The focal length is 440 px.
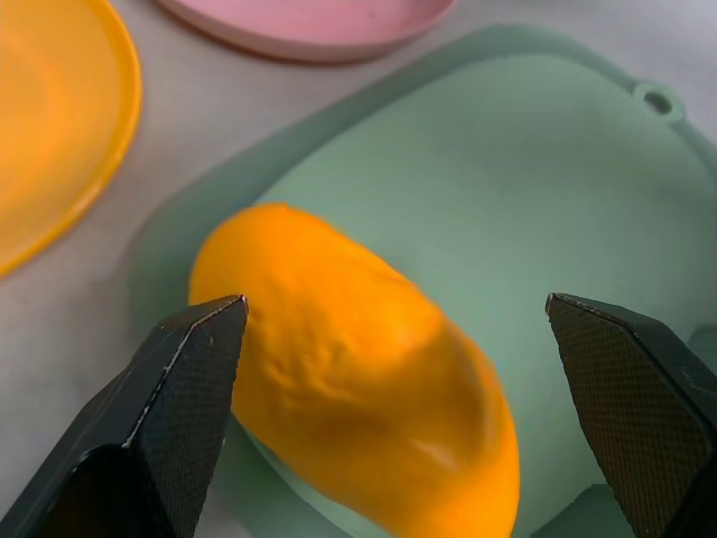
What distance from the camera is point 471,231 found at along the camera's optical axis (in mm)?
188

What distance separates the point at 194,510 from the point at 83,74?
0.178 m

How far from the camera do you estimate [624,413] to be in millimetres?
73

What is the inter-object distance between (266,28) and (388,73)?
63 millimetres

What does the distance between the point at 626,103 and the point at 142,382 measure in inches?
11.68

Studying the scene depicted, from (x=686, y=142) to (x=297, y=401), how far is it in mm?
281

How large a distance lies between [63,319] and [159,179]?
0.198 feet

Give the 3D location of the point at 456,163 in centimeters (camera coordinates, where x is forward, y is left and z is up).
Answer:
(20.3, -4.5, 5.0)

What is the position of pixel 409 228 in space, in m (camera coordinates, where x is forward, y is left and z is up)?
(0.180, -0.021, 0.018)

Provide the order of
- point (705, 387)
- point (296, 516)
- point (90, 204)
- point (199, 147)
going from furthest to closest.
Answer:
point (199, 147) > point (90, 204) > point (296, 516) > point (705, 387)

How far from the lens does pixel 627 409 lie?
72mm

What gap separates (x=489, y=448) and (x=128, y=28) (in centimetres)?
22.1

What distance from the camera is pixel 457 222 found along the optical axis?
18.8 centimetres

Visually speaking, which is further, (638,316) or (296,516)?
(296,516)

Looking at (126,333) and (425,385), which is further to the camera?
(126,333)

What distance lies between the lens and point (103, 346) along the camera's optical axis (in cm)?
13.9

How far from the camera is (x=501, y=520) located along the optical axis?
0.331ft

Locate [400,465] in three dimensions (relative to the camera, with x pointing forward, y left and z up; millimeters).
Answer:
(96, -9, -42)

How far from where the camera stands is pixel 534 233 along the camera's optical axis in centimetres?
19.6

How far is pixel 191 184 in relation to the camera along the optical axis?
0.552 ft

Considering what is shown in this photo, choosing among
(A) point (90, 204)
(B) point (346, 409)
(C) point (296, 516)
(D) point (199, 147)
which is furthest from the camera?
(D) point (199, 147)

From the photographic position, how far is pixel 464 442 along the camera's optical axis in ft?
0.321

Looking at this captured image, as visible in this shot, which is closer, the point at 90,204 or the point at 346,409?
the point at 346,409
